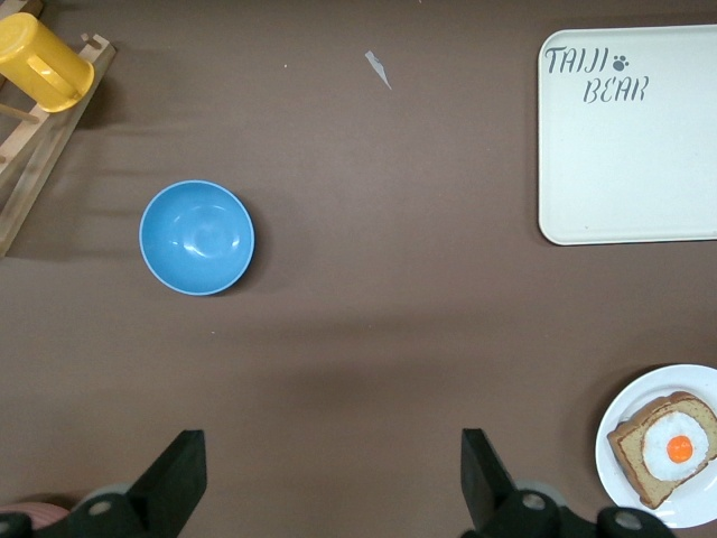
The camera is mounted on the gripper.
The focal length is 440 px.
The blue bowl width?
Options: 5.1 inches | 3.2 inches
-> 5.1 inches
If I drew a straight line from the blue bowl @ column 195, row 226 to the bread @ column 625, row 439, how long would it be?
Options: 23.9 inches | 12.1 inches
-> 23.9 inches
